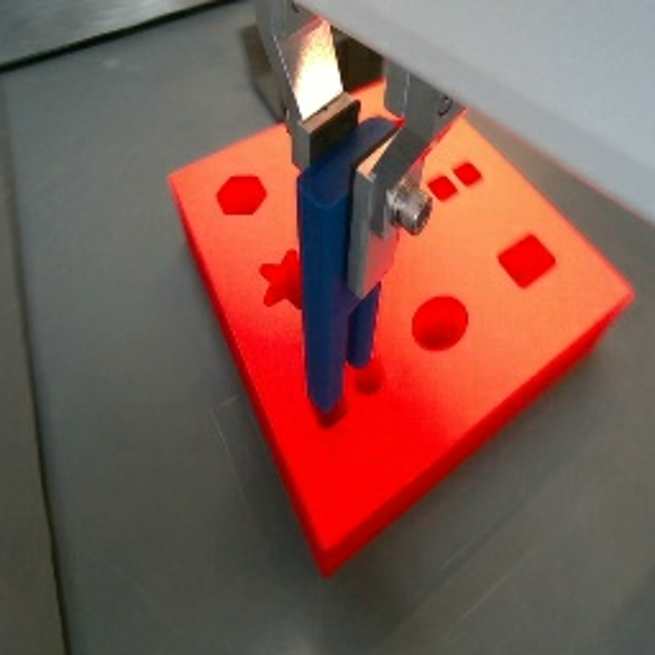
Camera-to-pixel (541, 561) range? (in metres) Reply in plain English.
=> It's 0.225 m away.
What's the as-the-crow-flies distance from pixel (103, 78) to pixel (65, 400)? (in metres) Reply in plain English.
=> Approximately 0.313 m.
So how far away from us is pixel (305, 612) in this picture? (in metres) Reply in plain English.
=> That's 0.213 m.
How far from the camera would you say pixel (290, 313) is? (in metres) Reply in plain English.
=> Depth: 0.239 m.
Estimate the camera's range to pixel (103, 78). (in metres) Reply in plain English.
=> Looks like 0.445 m.
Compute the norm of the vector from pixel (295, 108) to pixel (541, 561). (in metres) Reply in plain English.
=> I get 0.224 m.
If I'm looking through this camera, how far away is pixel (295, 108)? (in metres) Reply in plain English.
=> 0.124 m.
